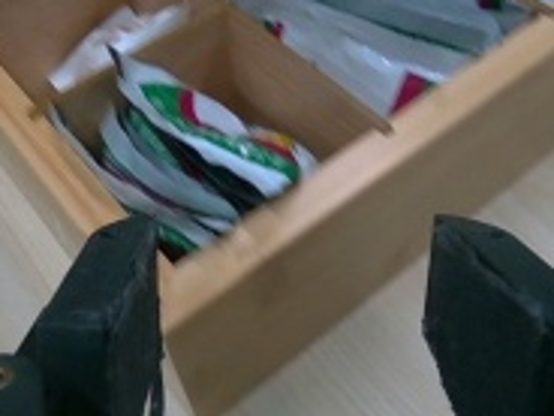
Q: Measure the straight-line distance from the surface at (323, 34) to the surface at (305, 37). In millimeters, please.
A: ~6mm.
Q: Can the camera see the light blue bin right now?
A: No.
Q: Give me the range from the camera to the tea bags seen at (194, 143). In millimeters, please.
A: ~170mm.
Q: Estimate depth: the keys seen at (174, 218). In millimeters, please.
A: No keys in view, so I can't say.
